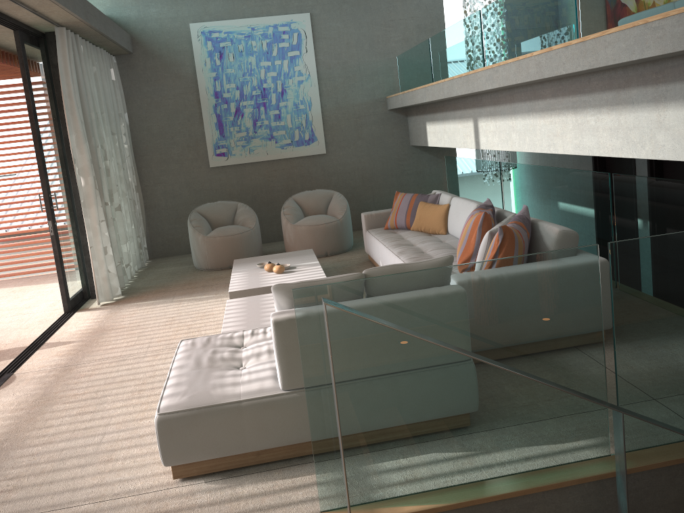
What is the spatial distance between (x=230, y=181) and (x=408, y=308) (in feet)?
21.9

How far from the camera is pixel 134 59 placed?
8.24 m

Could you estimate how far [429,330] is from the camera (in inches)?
100

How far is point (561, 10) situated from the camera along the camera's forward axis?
13.3 feet

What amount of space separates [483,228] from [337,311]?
2290mm

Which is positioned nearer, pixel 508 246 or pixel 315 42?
pixel 508 246

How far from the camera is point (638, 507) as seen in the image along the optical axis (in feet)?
8.97

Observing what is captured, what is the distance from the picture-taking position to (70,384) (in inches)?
173

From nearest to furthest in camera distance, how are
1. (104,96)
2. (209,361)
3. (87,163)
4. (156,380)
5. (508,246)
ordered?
(209,361) < (508,246) < (156,380) < (87,163) < (104,96)

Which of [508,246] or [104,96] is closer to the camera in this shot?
[508,246]

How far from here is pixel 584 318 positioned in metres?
2.64

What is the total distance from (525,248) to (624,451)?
68.9 inches

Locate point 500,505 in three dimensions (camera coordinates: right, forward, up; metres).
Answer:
(0.67, 2.63, -1.05)

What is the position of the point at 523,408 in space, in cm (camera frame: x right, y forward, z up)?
(79, 268, -66)

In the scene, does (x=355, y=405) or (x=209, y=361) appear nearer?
(x=355, y=405)

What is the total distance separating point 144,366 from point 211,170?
4.64 meters

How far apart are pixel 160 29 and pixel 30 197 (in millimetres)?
5830

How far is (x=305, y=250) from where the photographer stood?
22.7 feet

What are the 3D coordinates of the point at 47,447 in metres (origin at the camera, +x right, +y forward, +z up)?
(-1.68, 3.50, -1.08)

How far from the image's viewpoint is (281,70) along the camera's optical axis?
852 centimetres

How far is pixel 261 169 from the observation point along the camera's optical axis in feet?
28.9

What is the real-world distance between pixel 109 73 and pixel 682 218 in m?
6.79

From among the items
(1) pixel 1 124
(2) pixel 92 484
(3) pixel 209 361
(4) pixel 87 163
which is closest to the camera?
(2) pixel 92 484
